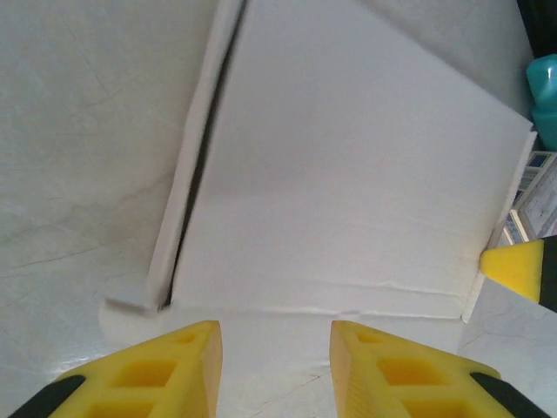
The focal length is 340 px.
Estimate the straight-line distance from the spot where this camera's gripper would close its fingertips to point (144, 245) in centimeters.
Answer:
8.3

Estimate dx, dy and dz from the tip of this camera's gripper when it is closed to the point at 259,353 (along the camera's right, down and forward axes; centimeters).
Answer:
(-0.8, 4.4, 9.5)

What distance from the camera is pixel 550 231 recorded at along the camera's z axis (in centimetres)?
26.8

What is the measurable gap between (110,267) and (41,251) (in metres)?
0.026

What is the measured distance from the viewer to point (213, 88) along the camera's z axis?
0.490ft

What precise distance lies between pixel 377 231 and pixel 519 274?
8.1 centimetres

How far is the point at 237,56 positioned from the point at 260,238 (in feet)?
0.281

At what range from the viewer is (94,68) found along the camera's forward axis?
0.128 m

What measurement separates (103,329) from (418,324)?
20.5 centimetres

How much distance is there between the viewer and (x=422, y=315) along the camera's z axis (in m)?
0.244

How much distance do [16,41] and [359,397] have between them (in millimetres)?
150

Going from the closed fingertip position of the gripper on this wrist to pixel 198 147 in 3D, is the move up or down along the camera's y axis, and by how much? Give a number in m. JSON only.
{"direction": "up", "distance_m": 0.063}

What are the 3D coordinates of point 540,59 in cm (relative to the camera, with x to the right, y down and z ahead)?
(18.1, -10.2, 22.9)

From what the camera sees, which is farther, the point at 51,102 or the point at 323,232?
the point at 323,232

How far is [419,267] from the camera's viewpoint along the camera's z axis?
9.08 inches

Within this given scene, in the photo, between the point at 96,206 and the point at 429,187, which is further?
the point at 429,187

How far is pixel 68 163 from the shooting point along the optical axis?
130 mm

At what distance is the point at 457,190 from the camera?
0.767 feet

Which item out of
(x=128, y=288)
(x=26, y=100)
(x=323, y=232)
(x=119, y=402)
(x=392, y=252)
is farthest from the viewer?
(x=392, y=252)

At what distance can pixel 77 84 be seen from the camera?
0.416 feet

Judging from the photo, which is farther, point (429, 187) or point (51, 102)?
point (429, 187)

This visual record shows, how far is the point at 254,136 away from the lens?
162 mm

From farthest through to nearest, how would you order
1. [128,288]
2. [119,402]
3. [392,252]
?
[392,252]
[128,288]
[119,402]

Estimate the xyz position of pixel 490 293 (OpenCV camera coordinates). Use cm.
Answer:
(18.0, 6.9, 28.1)

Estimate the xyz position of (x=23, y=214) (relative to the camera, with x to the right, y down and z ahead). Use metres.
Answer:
(-0.094, 0.002, 0.127)

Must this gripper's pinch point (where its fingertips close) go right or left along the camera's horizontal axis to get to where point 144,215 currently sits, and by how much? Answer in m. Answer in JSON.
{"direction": "left", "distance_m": 0.056}

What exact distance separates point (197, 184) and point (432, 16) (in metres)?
0.167
